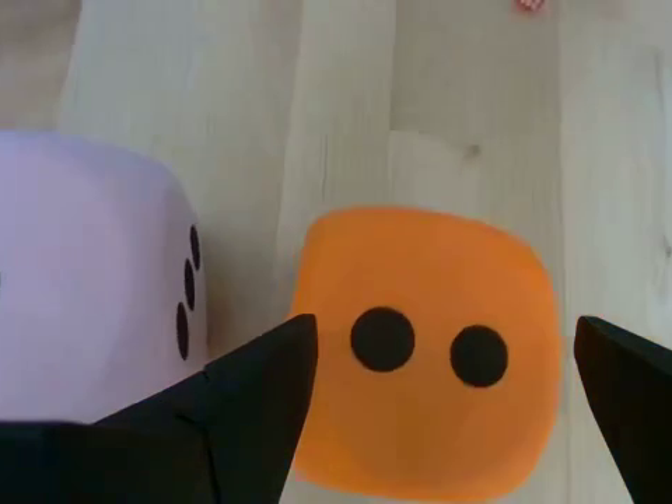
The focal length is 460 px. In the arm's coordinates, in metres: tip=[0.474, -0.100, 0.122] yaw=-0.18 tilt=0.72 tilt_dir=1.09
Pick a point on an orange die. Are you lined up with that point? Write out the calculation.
Orange die: at (426, 287)
Spot straight below the gripper: (422, 345)
Offset right in the image ≈ 0.001 m
Offset up in the image ≈ 0.016 m
Image right, in the arm's axes = (cos(yaw), sin(yaw)) = (cos(-0.18), sin(-0.18)) = (0.984, -0.179)
Image up, in the arm's axes = (-sin(yaw), cos(yaw)) = (0.179, 0.984)
Move = offset right × image right + offset up × image up = 0.001 × (0.984, -0.179) + 0.016 × (0.179, 0.984) = (0.004, 0.016) m
Target = tip + move = (0.474, -0.100) + (0.004, 0.016) = (0.478, -0.084) m
Distance to move = √(0.004² + 0.016²) = 0.016 m
Lined up (within 0.02 m)? 0.016 < 0.02, so yes
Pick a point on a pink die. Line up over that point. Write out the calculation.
Pink die: at (77, 310)
Spot straight below the gripper: (422, 345)
Offset right in the image ≈ -0.083 m
Offset up in the image ≈ 0.005 m
Image right, in the arm's axes = (cos(yaw), sin(yaw)) = (cos(-0.18), sin(-0.18)) = (0.984, -0.179)
Image up, in the arm's axes = (-sin(yaw), cos(yaw)) = (0.179, 0.984)
Move = offset right × image right + offset up × image up = -0.083 × (0.984, -0.179) + 0.005 × (0.179, 0.984) = (-0.081, 0.020) m
Target = tip + move = (0.474, -0.100) + (-0.081, 0.020) = (0.393, -0.080) m
Distance to move = √((-0.081)² + 0.020²) = 0.083 m
Lined up to begin with (within 0.02 m)? 0.083 ≥ 0.02, so no
